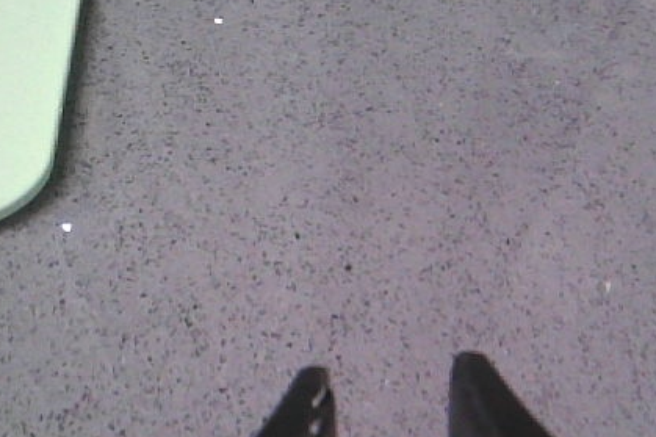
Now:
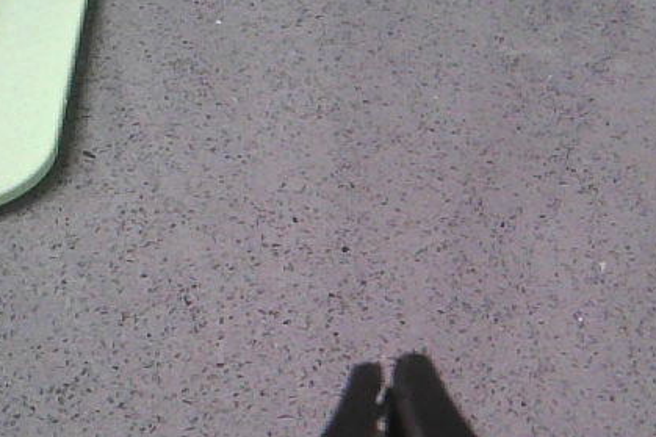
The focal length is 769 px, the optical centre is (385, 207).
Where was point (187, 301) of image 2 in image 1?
[187, 322]
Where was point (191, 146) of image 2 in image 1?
[191, 156]
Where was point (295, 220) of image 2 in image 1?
[297, 236]
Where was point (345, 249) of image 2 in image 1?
[348, 268]
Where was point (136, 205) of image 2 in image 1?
[136, 220]
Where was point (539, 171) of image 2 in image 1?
[545, 185]
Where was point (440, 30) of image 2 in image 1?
[445, 31]
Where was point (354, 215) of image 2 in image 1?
[357, 231]
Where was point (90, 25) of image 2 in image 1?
[85, 23]
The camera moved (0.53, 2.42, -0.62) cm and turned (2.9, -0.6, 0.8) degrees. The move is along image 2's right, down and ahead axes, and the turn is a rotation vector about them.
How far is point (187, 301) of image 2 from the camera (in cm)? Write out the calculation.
Match in image 1: (187, 322)
Lens distortion: small
Without the rotation = (187, 322) rotated by (-2.9, 0.6, -0.8) degrees = (196, 364)
Disparity in y = 364 - 301 = 63 px
Pixels from centre = 364 - 207 = 157 px
Depth = (focal length × move down - pixels from centre × move ahead) / disparity = (769 × 2.42 - 157 × (-0.62)) / 63 = (1860.98 - (-97.34)) / 63 = 1958.32 / 63 = 31.1 cm
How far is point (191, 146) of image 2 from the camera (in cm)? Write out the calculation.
Match in image 1: (191, 156)
Lens distortion: small
Without the rotation = (191, 156) rotated by (-2.9, 0.6, -0.8) degrees = (200, 198)
Disparity in y = 198 - 146 = 52 px
Pixels from centre = 198 - 207 = -9 px
Depth = (focal length × move down - pixels from centre × move ahead) / disparity = (769 × 2.42 - (-9) × (-0.62)) / 52 = (1860.98 - 5.58) / 52 = 1855.4 / 52 = 35.7 cm
